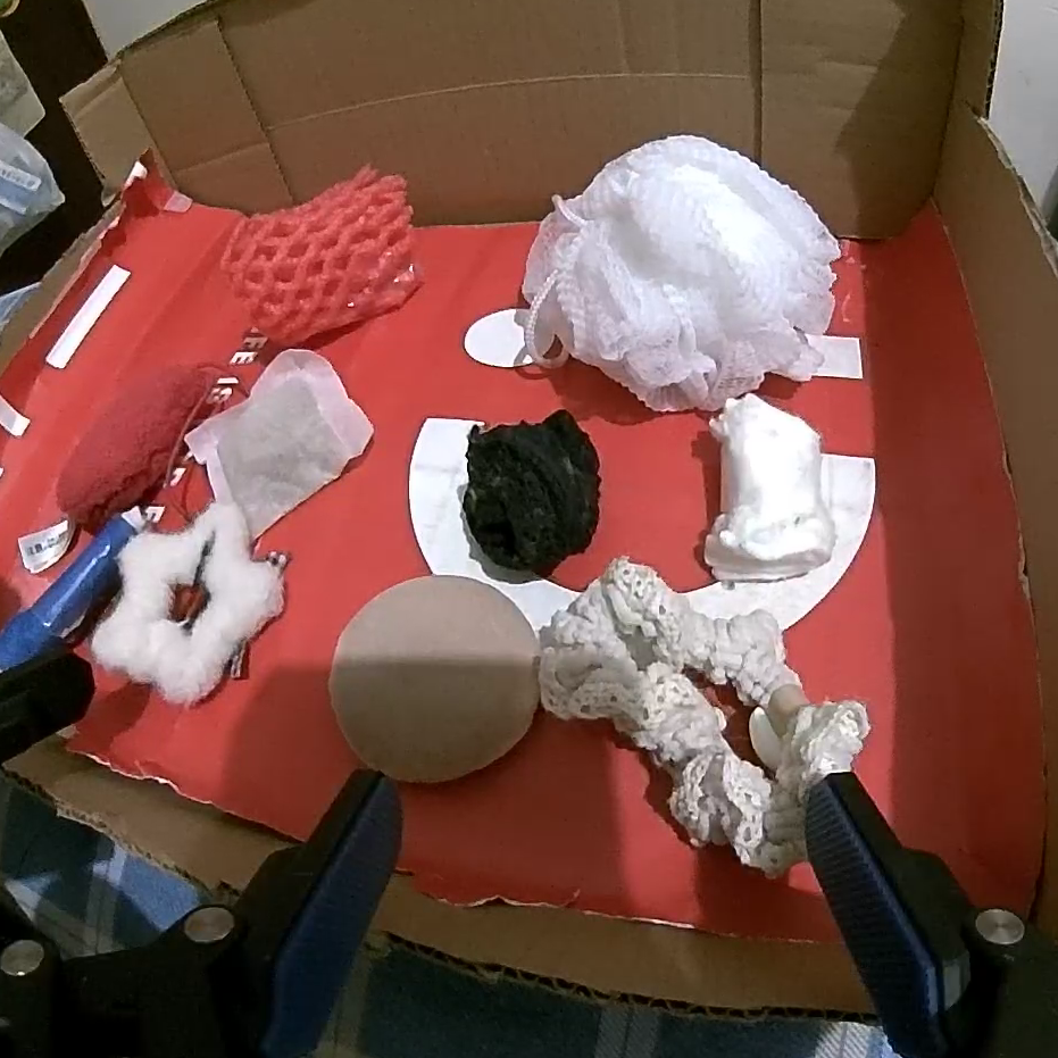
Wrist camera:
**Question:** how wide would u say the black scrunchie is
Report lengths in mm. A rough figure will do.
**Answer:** 33

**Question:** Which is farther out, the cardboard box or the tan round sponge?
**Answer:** cardboard box

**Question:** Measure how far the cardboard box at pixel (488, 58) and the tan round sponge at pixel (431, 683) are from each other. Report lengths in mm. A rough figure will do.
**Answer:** 225

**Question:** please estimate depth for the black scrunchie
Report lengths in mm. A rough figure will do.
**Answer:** 160

